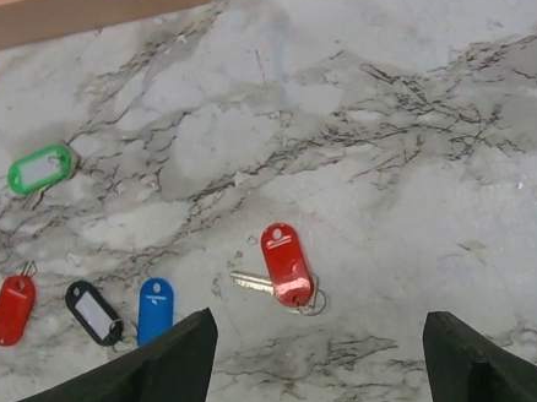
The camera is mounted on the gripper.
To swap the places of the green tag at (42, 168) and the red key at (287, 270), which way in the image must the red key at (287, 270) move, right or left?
left
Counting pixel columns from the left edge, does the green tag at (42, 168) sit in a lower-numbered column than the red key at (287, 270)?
yes
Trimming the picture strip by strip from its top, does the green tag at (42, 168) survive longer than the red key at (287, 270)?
no
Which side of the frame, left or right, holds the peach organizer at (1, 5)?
left
